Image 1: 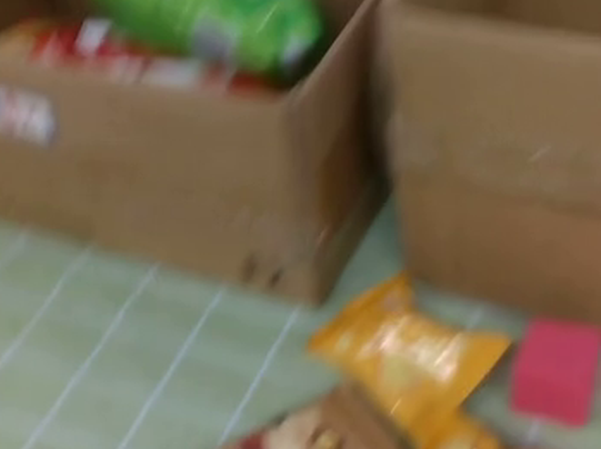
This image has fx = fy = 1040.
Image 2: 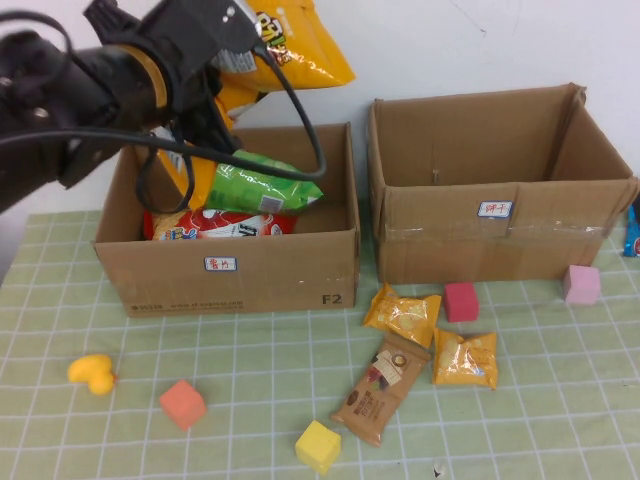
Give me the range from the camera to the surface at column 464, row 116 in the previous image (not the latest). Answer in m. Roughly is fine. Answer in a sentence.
That's 0.49 meters.

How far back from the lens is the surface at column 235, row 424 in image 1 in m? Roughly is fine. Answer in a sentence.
I'd say 0.54 meters.

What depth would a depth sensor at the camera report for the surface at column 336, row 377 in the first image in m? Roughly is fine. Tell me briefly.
0.56 meters or so.

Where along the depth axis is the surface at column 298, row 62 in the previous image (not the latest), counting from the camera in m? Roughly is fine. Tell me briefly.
0.64 meters or so.

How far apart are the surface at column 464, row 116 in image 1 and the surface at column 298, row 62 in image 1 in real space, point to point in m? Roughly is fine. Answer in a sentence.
It comes to 0.18 meters.

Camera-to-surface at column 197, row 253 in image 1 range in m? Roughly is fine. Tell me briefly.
Roughly 0.60 meters from the viewpoint.

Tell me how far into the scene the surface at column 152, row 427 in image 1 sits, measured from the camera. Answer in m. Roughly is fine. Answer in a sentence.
It's 0.55 meters away.

